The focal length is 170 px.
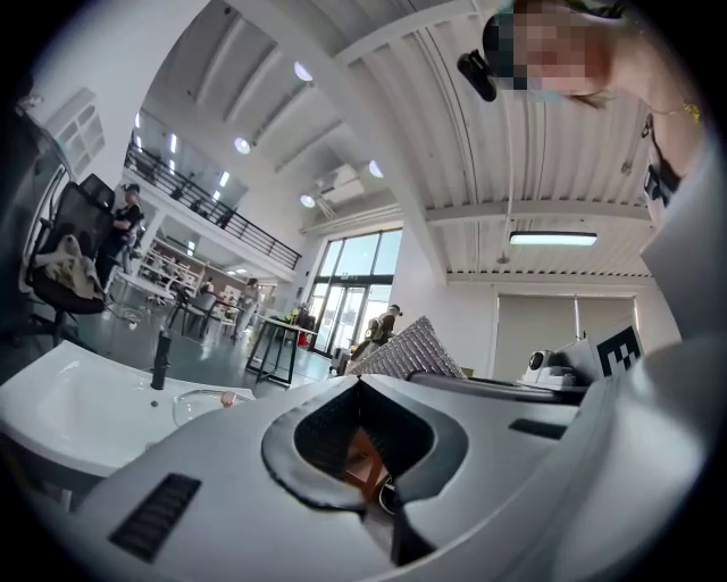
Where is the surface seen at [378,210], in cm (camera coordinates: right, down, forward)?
(64.6, -246.3, 514.7)

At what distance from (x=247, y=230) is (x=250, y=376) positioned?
5.684 m

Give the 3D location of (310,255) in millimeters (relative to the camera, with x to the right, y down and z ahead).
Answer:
(-2014, -1391, 6992)

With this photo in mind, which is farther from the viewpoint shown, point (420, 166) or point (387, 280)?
point (387, 280)

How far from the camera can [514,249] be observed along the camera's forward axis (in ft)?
7.175

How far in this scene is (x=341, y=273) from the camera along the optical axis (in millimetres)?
5973

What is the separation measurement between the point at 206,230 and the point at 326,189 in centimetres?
403.3

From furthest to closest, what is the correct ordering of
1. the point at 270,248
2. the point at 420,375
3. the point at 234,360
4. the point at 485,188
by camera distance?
the point at 270,248 → the point at 234,360 → the point at 485,188 → the point at 420,375

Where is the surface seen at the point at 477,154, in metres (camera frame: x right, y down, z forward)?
(1.138, -1.283, 1.184)

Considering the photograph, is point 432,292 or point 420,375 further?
point 432,292

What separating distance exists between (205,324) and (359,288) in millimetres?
4064

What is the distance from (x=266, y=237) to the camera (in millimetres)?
6090

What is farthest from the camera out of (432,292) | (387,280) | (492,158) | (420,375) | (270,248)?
(270,248)

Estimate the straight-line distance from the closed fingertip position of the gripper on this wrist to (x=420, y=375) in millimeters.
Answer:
41

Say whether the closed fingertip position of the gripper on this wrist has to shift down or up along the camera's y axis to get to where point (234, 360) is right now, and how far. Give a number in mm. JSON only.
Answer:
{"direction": "down", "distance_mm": 978}

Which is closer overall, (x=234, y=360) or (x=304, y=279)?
(x=234, y=360)

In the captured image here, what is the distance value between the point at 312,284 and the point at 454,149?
6013mm

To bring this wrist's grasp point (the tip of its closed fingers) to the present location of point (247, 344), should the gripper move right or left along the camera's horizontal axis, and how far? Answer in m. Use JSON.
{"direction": "left", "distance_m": 2.357}

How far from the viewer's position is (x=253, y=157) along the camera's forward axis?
489.1cm

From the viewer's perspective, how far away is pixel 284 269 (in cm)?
667.5

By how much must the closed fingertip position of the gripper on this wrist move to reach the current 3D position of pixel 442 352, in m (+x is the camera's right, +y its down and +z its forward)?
(0.059, -0.002, 0.013)

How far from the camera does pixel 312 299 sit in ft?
20.420

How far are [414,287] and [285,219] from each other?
588.4 centimetres

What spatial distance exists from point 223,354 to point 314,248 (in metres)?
5.674

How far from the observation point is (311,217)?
755.4 centimetres

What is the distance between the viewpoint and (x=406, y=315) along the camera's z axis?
3.838 m

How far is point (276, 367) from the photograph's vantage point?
2.237 m
